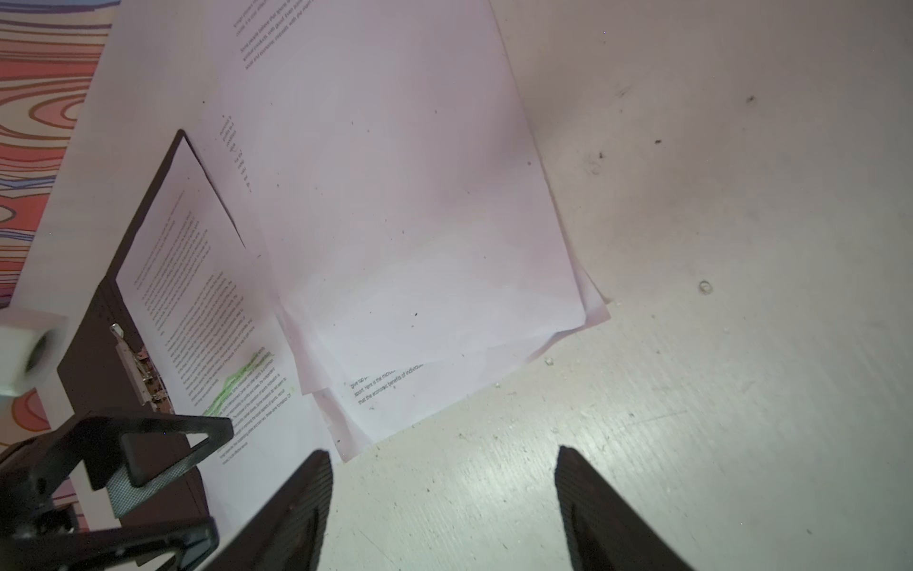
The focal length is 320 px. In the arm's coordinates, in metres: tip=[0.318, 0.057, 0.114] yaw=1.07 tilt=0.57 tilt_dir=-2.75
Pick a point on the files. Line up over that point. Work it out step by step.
Files: pixel (395, 222)
Where the gripper would land: (515, 358)
Error right in the image ~ -0.079 m
Error up in the image ~ 0.074 m
Image right, in the arm's axes = (cos(yaw), sin(yaw)) = (cos(1.07), sin(1.07)) = (0.480, 0.877)
Image up, in the arm's axes = (-sin(yaw), cos(yaw)) = (-0.877, 0.480)
Move = error right * image right + error up * image up = -0.079 * (0.480, 0.877) + 0.074 * (-0.877, 0.480) = (-0.103, -0.034) m
Goal = tip + move = (0.318, 0.057) + (-0.103, -0.034) = (0.215, 0.023) m
Distance to move = sqrt((-0.103)**2 + (-0.034)**2) = 0.108 m
Lined up already (within 0.02 m)? 0.108 >= 0.02, so no
